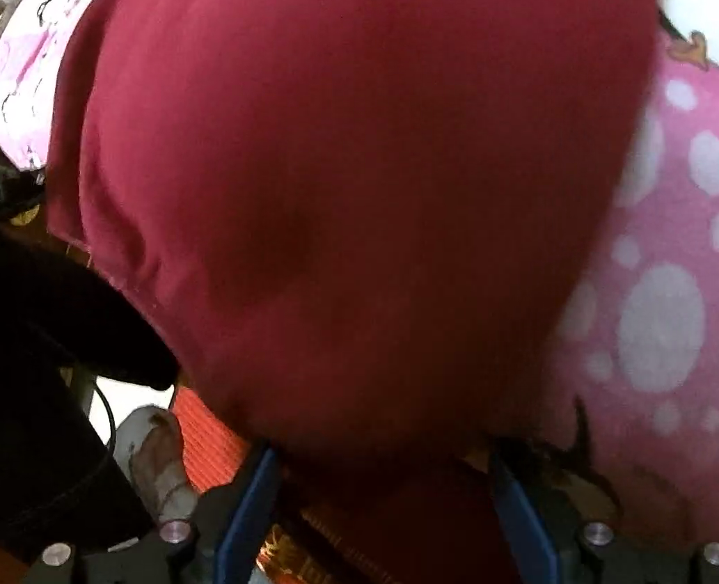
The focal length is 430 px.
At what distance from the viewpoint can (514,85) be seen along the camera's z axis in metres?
0.075

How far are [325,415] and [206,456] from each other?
61.5 cm

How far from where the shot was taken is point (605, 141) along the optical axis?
0.233 ft

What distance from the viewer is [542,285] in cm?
8.4

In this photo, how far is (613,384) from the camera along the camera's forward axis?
3.02 inches

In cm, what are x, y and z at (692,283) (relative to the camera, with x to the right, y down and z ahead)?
(6.3, -0.4, 6.3)

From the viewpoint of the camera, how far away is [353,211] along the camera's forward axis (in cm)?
10.0

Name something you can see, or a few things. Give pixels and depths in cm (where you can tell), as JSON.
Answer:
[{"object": "patterned red mat", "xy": [344, 566]}, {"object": "garment", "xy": [372, 127], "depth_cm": 9.2}]

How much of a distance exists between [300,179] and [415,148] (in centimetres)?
3.2

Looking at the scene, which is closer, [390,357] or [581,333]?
[581,333]

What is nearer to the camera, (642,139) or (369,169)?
(642,139)

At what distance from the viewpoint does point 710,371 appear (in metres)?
0.061

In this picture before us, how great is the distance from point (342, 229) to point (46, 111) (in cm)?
37.2

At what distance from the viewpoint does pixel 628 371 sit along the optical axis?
0.074 meters

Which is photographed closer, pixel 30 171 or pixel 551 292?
pixel 551 292

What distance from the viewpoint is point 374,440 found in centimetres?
10.9

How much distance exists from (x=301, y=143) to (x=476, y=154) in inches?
1.75

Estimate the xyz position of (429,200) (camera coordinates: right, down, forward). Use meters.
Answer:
(0.015, -0.020, 0.090)
